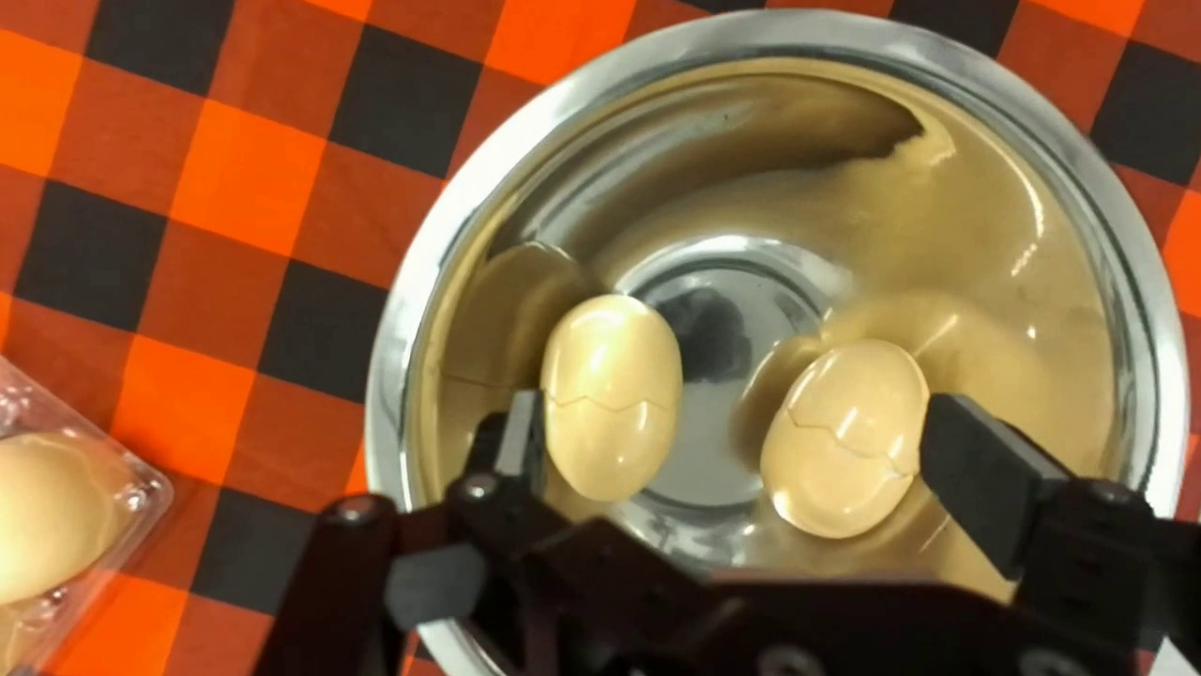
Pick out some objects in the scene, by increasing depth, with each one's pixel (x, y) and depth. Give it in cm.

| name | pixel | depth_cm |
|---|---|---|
| beige plastic egg | [60, 510] | 19.7 |
| clear plastic egg carton | [75, 504] | 19.9 |
| beige plastic egg | [611, 377] | 20.1 |
| beige plastic egg | [840, 454] | 20.6 |
| silver metal bowl | [782, 188] | 21.2 |

